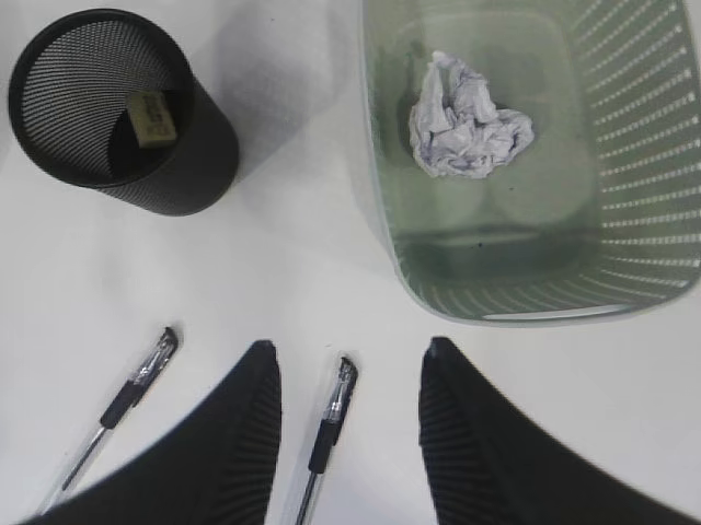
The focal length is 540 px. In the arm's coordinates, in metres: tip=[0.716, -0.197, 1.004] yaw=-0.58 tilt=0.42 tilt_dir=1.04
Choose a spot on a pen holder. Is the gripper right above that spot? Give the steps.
Pen holder: at (95, 57)
Spot straight below the gripper: (348, 281)
Gap right in the picture ≈ -0.127 m
Gap up in the picture ≈ 0.119 m
Picture right, in the arm's axes = (cos(yaw), sin(yaw)) = (cos(-0.58), sin(-0.58)) = (0.836, -0.548)
Picture up, in the arm's axes = (-sin(yaw), cos(yaw)) = (0.548, 0.836)
Move = gap right × picture right + gap up × picture up = -0.127 × (0.836, -0.548) + 0.119 × (0.548, 0.836) = (-0.041, 0.169) m
New position = tip + move = (0.716, -0.197) + (-0.041, 0.169) = (0.675, -0.028) m
Distance to move = √((-0.041)² + 0.169²) = 0.174 m
Lined up (within 0.02 m)? 0.174 ≥ 0.02, so no
